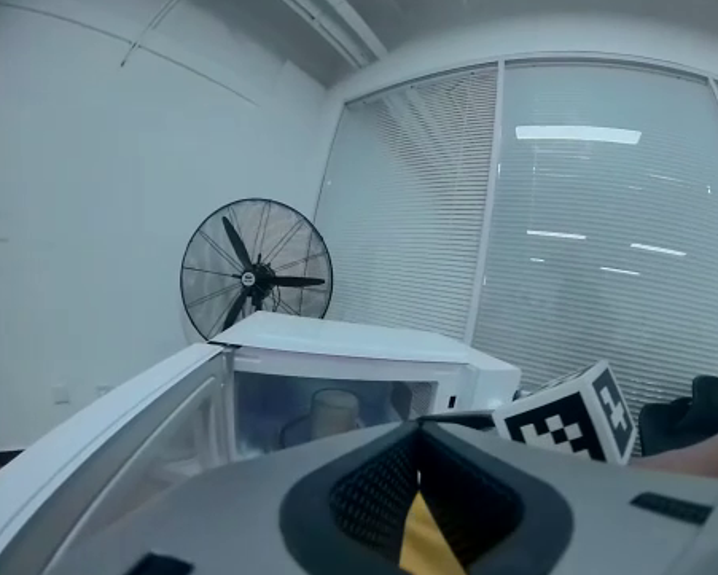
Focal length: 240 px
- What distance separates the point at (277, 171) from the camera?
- 154.8 cm
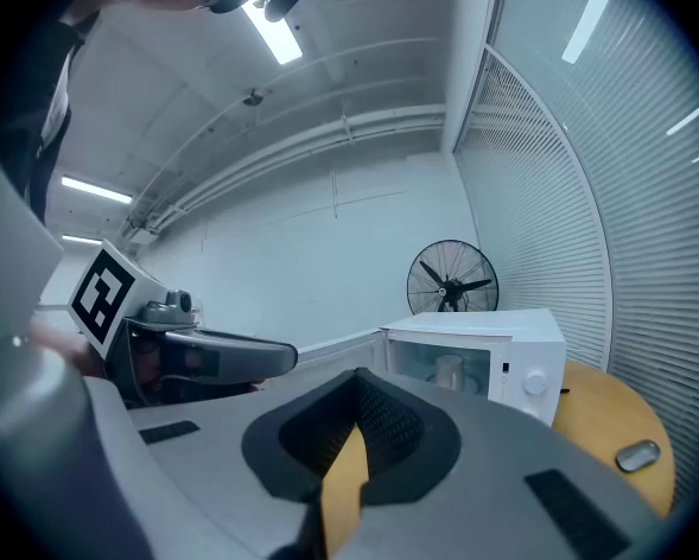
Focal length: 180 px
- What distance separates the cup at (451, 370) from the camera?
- 40.8 cm
